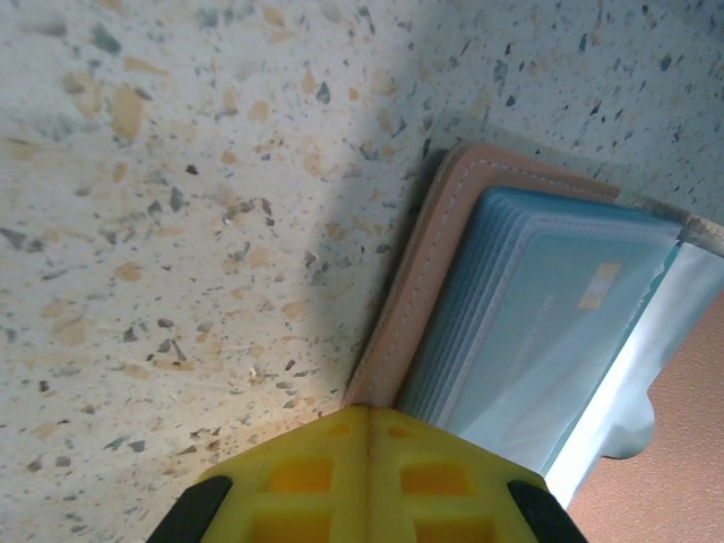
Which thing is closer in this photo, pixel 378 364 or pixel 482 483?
pixel 482 483

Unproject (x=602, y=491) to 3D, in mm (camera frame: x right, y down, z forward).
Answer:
(81, 74, 146)

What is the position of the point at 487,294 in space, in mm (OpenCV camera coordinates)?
(22, 4, 77)

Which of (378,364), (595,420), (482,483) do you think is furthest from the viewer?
(595,420)

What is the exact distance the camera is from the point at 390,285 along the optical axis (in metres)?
0.083

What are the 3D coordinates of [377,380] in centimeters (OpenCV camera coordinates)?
(0.3, 2.2, 8.7)

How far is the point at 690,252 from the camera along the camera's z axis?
11.0 centimetres

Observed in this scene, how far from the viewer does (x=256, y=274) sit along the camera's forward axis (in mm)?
67

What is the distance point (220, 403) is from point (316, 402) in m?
0.020

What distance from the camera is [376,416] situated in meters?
0.084

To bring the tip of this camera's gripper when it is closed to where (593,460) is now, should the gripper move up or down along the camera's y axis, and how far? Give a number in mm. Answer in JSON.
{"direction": "down", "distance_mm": 28}

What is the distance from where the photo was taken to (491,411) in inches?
3.77

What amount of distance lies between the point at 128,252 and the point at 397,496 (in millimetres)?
48

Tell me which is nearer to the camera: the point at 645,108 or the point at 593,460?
the point at 645,108

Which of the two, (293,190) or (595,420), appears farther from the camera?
(595,420)

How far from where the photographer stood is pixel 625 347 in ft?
0.387

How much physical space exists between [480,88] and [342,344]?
0.051 metres

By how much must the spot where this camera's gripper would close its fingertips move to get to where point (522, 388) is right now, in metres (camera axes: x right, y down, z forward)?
(0.035, -0.008, 0.005)

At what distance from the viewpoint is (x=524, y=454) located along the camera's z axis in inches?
4.59

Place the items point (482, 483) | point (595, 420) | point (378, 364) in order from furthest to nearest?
point (595, 420), point (378, 364), point (482, 483)

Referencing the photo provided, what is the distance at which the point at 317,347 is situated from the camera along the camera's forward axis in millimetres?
81

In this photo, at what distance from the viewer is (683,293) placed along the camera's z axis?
0.382ft

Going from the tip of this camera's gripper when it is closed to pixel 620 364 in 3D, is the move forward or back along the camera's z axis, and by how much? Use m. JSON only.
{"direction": "forward", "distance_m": 0.029}

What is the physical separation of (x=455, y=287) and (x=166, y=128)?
53 mm

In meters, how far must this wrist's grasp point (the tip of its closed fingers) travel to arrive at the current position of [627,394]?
0.088

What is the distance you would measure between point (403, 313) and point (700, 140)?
10.4cm

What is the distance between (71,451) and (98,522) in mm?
17
